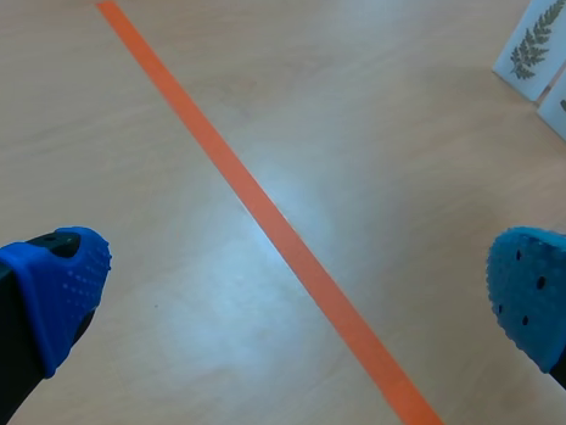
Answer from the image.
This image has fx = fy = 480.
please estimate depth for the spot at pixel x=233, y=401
Looks like 268 mm.
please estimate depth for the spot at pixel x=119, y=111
Looks like 393 mm.
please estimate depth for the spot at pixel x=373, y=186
Looks like 370 mm.
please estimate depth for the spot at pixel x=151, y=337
Looks like 284 mm.
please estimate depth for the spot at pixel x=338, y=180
Looks like 370 mm.
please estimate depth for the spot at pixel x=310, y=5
Looks like 508 mm.
